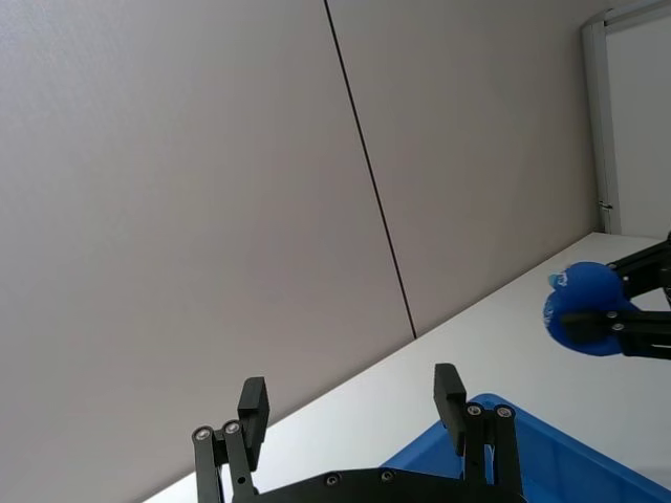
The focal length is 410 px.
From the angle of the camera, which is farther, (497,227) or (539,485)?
(497,227)

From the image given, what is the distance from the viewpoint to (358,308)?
22.25 inches

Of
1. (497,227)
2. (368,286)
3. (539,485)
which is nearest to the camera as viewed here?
(539,485)

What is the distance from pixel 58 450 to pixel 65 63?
37.9 centimetres

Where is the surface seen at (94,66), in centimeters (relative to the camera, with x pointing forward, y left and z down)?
(38.4, 22.6, -17.6)

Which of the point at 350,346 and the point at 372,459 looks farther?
the point at 350,346

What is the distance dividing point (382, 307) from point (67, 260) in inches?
15.08

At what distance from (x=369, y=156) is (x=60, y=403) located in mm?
440

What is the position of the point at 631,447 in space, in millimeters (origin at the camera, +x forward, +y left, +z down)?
(334, -243, 159)

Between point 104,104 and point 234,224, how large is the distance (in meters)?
0.171

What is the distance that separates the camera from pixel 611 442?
34.0cm

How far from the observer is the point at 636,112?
670mm

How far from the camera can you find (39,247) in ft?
1.258

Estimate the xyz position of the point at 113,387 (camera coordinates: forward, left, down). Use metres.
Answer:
(0.433, 0.234, 0.142)

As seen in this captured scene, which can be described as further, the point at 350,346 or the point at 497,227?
the point at 497,227

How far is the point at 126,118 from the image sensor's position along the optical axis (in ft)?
1.318

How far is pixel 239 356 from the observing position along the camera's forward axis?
0.494 meters

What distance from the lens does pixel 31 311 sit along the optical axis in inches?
15.26

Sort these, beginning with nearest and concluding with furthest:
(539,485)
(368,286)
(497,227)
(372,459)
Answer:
(539,485) → (372,459) → (368,286) → (497,227)

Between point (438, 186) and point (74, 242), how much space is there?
454mm

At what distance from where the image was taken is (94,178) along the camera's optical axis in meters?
0.397

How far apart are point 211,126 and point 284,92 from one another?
0.094m

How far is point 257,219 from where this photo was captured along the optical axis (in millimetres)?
477
